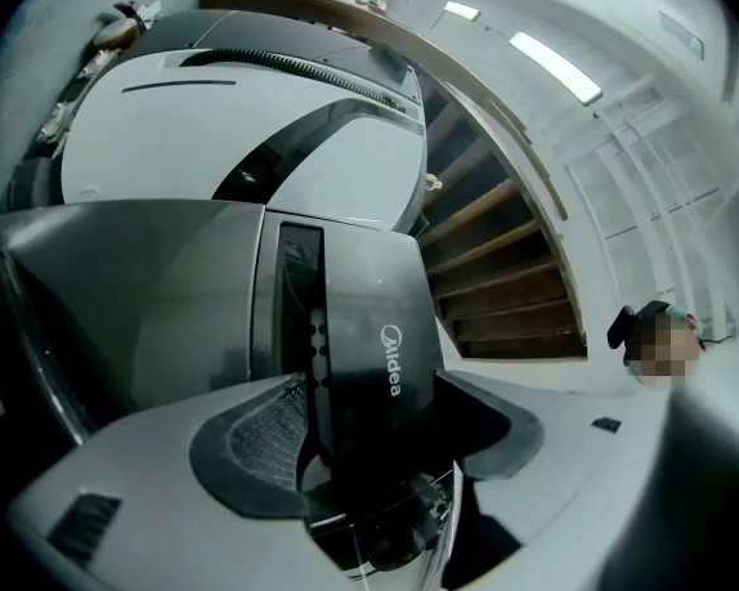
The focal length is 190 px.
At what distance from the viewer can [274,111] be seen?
0.23 meters

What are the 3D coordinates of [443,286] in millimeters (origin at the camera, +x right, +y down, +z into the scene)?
(687, -79, 1736)

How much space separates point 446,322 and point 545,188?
1.50 m

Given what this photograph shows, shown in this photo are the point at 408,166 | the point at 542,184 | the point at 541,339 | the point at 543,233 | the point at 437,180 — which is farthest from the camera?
the point at 541,339

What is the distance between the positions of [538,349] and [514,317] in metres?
0.33

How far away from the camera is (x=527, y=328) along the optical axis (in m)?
1.27

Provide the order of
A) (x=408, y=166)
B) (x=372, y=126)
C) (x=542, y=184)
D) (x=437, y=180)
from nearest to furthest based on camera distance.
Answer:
(x=372, y=126)
(x=408, y=166)
(x=437, y=180)
(x=542, y=184)

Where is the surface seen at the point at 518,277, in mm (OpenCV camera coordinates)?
(1052, -114, 1173)

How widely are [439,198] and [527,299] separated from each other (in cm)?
98.5

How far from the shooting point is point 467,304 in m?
1.67

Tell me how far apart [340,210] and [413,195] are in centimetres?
17.8

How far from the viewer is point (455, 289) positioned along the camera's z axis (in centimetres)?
160.4

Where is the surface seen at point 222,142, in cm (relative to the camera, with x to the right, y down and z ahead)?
(-23.2, -23.3, 20.9)

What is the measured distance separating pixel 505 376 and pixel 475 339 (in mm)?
457

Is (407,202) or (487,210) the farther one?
(487,210)

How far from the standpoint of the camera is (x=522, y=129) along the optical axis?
3.391 ft

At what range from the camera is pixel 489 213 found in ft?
3.60

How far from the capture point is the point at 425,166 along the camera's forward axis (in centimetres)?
40.7

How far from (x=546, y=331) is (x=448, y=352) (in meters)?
1.06

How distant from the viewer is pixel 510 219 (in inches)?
38.33

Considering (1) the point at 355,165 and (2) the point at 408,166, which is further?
(2) the point at 408,166

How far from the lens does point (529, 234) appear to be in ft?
3.22
